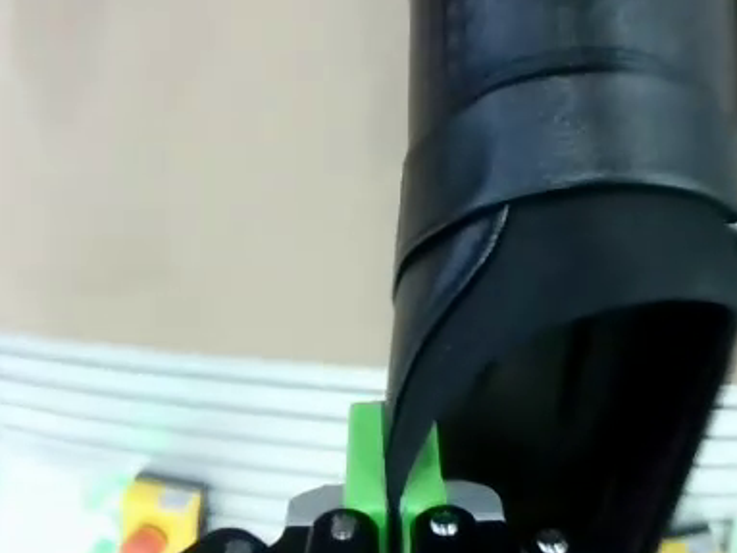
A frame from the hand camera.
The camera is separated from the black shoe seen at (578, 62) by 0.108 metres.
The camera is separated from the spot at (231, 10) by 0.405 metres.
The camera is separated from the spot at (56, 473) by 0.680 metres.
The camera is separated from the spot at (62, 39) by 0.429 metres.
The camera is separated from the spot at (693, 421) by 0.126 metres.
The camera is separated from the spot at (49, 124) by 0.446 metres.
